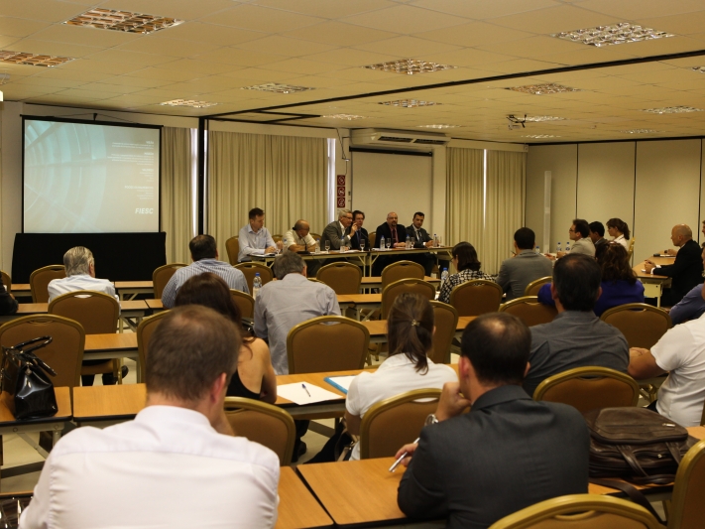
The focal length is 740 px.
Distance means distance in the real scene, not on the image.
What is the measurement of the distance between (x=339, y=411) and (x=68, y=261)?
3.02m

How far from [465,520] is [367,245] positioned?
10.2 meters

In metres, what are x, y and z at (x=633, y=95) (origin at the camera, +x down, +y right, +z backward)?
(-2.04, 3.40, -9.03)

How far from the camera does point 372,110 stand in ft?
36.1

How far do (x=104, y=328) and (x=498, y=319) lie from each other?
394 centimetres

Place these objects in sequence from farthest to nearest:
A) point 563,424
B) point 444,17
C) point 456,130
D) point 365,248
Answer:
point 456,130 > point 365,248 > point 444,17 > point 563,424

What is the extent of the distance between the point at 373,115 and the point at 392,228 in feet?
6.76

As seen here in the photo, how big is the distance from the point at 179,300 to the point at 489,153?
14.4m

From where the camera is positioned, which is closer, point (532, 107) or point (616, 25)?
point (616, 25)

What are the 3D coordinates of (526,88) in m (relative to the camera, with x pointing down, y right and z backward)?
(-2.04, 2.02, -8.63)

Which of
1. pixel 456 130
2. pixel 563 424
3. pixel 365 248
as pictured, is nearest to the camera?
pixel 563 424

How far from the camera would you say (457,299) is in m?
6.31

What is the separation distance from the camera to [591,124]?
1262 centimetres

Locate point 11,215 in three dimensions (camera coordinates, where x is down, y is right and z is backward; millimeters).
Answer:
(-705, -4947, -10659)

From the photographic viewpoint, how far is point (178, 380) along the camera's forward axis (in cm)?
158

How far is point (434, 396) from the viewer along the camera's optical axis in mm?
2700

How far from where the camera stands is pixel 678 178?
48.6 ft

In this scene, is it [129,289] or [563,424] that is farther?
[129,289]

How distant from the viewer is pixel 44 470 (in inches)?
60.1

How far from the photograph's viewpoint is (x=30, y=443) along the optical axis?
334cm

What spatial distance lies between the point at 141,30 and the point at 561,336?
4.24m

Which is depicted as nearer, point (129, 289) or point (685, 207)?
point (129, 289)

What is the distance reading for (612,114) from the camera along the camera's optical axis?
11.1m
